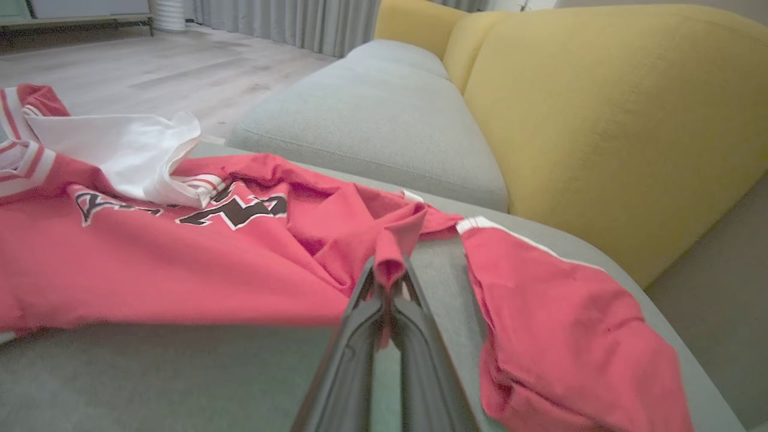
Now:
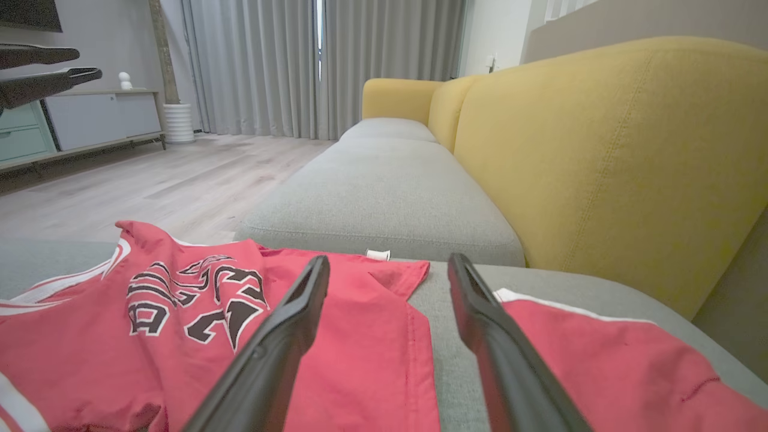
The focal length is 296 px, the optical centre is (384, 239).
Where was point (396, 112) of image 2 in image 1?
[411, 38]
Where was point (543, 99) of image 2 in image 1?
[566, 49]
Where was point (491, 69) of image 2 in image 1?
[522, 8]
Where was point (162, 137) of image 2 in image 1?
[150, 20]
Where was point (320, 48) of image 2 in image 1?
out of view
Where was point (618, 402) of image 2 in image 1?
[553, 316]
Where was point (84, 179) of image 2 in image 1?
[63, 56]
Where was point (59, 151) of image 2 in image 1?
[33, 18]
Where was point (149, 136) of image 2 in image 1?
[136, 17]
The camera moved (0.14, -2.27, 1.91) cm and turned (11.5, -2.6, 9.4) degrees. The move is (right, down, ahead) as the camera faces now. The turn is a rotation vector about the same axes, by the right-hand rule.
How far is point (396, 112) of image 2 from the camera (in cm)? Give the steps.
Match in image 1: (411, 38)
Lens distortion: small
Without the rotation = (411, 38) rotated by (-11.5, 2.6, -9.4) degrees = (396, 112)
Disparity in x = 396 - 396 = 0 px, too small to triangulate
Depth ≈ 254.6 cm
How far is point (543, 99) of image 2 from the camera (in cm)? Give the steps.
Match in image 1: (566, 49)
Lens distortion: small
Without the rotation = (566, 49) rotated by (-11.5, 2.6, -9.4) degrees = (538, 96)
Disparity in x = 538 - 543 = -5 px, too small to triangulate
Depth ≈ 58.4 cm
